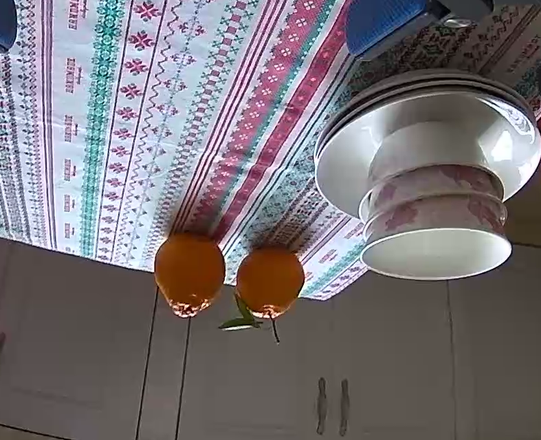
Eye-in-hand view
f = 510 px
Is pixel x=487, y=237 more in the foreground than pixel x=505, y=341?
yes
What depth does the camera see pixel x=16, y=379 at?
approximately 101.4 centimetres
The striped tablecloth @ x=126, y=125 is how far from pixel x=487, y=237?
approximately 30.1 centimetres
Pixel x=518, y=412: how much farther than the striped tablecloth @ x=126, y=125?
approximately 90.2 centimetres
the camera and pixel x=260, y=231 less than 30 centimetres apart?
no
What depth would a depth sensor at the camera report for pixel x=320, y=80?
approximately 36.1 centimetres
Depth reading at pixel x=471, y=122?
approximately 36.6 centimetres
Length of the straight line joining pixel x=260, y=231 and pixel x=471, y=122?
approximately 27.8 centimetres
